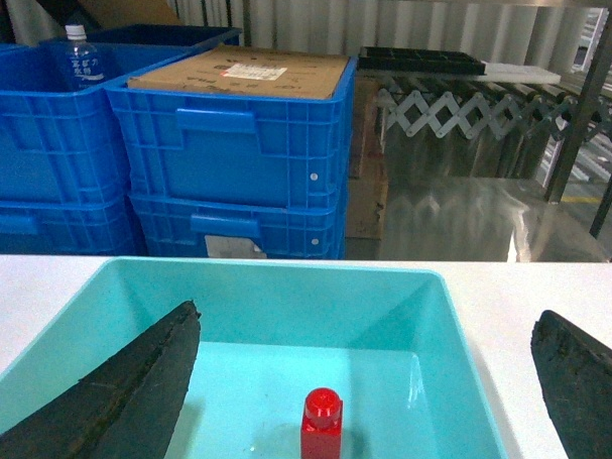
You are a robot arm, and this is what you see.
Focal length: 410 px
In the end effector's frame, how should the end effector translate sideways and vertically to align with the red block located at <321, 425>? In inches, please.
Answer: left 0.6 and down 7.8
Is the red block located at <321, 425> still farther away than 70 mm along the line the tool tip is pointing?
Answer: yep
